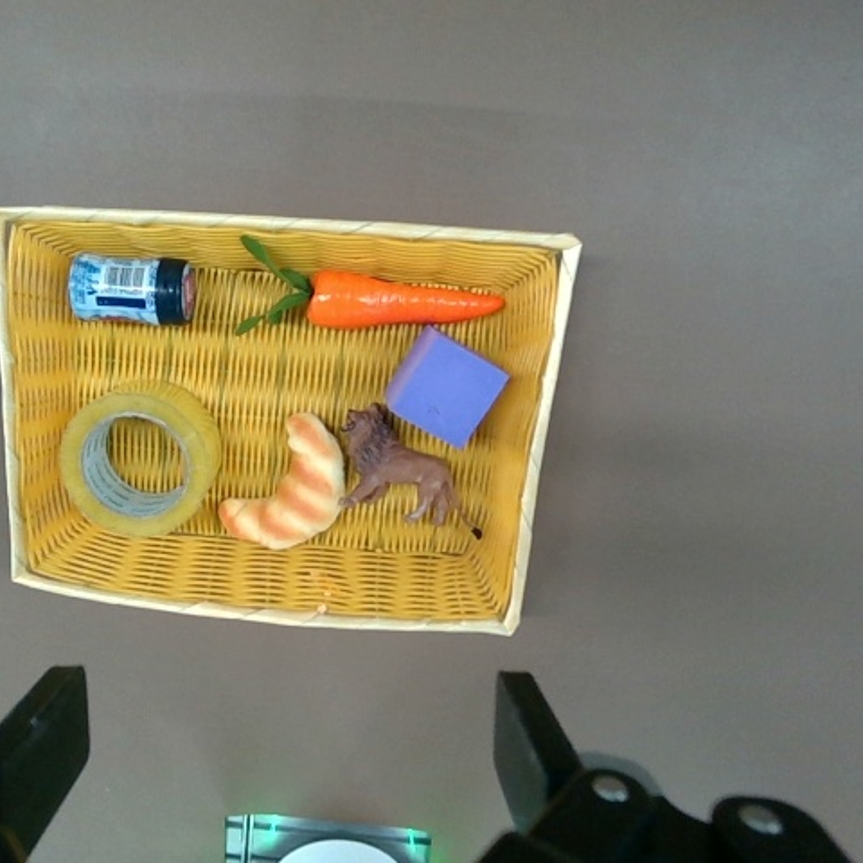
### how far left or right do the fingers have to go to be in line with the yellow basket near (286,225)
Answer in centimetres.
left 2.4

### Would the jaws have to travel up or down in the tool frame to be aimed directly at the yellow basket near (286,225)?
up

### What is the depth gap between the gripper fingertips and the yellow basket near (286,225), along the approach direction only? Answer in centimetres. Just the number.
30.9

